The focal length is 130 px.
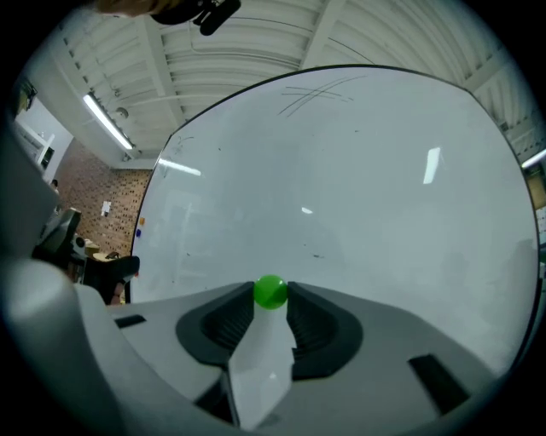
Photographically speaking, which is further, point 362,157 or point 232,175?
point 232,175

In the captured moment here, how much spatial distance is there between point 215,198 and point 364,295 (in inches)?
9.04

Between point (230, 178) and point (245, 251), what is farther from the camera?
point (230, 178)

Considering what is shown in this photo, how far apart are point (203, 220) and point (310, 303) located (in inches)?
7.48

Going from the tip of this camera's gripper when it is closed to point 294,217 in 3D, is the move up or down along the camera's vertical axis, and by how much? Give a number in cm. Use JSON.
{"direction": "up", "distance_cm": 5.2}

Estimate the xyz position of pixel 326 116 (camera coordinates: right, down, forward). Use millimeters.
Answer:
(83, -157, 164)

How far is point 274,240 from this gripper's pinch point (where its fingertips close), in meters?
0.046

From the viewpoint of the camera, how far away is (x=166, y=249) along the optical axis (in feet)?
0.714

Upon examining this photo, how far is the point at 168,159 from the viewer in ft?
1.118

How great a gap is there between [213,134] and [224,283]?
12.45 inches

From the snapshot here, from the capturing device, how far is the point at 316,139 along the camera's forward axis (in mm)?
159

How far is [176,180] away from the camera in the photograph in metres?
0.271

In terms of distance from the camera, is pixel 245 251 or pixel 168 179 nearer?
pixel 245 251

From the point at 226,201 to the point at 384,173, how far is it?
0.690ft

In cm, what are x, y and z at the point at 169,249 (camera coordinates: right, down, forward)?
(-20.9, 6.7, 21.4)

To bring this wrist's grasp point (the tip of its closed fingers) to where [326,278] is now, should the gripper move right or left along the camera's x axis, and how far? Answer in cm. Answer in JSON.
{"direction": "right", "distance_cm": 5.9}

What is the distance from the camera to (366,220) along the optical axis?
11.4 centimetres

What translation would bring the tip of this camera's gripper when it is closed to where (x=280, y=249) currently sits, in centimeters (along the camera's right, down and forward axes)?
(1.4, -1.6, 3.2)

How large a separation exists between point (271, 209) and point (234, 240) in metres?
0.064

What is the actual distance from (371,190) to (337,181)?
0.128 feet

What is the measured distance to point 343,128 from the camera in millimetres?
149

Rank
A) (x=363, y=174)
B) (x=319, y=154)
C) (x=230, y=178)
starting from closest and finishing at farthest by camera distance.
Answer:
(x=363, y=174) < (x=319, y=154) < (x=230, y=178)

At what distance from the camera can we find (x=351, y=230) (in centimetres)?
11.7

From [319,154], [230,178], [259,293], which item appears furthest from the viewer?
[230,178]

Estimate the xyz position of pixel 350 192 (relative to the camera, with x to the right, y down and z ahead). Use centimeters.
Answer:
(8.3, -2.7, 12.7)

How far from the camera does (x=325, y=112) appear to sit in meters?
0.166

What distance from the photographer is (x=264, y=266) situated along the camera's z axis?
0.456ft
